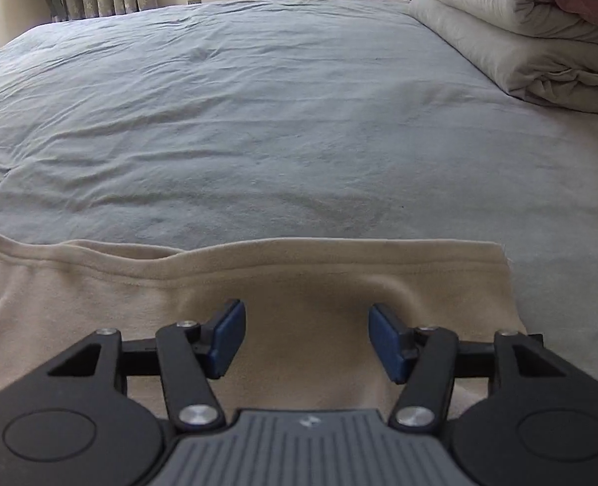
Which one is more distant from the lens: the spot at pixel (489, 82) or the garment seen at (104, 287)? The spot at pixel (489, 82).
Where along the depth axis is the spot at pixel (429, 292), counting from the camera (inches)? 7 in.
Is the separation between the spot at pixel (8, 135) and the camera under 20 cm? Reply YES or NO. NO.
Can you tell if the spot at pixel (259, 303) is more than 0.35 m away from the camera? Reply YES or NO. NO.
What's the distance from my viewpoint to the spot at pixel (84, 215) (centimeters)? 26 cm.
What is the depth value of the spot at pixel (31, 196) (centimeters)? 28 cm.
